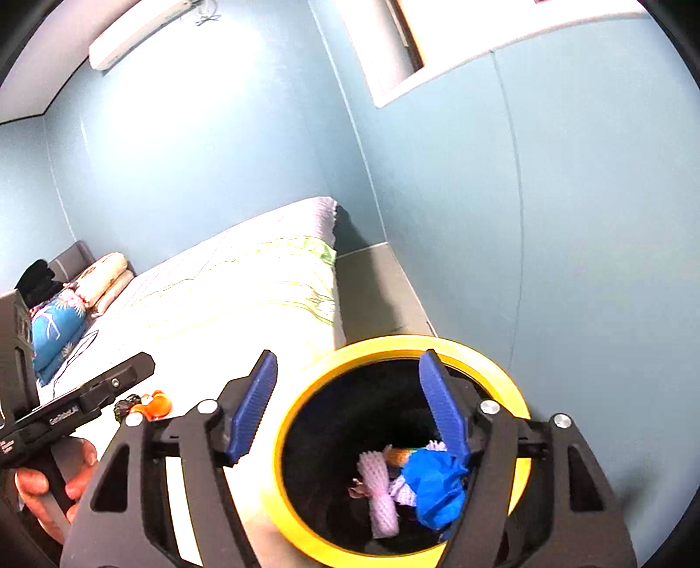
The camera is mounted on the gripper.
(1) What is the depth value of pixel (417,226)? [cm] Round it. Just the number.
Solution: 87
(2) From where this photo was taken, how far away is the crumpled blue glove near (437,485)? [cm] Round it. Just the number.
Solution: 27
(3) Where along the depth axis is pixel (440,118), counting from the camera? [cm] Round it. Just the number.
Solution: 39
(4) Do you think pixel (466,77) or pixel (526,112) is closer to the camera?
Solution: pixel (526,112)
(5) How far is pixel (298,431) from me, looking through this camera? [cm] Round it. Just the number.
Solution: 28
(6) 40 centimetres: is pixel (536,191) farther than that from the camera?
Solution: No.
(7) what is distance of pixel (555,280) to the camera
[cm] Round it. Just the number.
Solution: 24
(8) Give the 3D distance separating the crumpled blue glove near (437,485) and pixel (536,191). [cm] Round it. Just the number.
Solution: 38
